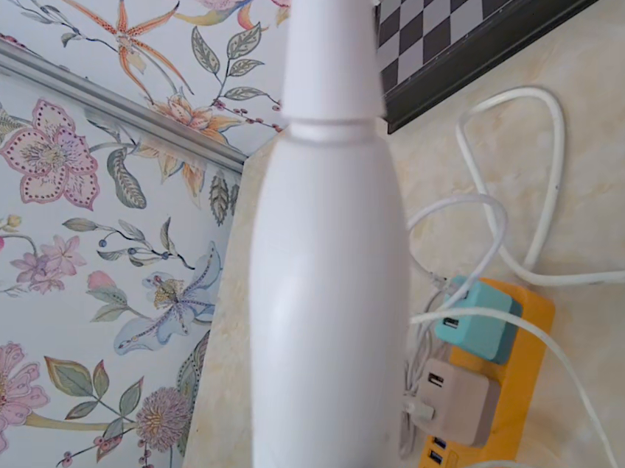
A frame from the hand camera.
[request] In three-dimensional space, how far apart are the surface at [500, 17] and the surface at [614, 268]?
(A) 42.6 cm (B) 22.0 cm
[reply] (B)
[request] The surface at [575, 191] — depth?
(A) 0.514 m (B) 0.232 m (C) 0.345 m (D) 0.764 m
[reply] (C)
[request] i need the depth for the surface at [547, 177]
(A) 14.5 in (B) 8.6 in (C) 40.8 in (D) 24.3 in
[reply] (A)
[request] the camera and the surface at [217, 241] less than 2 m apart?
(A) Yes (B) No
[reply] (A)
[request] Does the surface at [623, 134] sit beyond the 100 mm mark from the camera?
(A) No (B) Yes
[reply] (B)
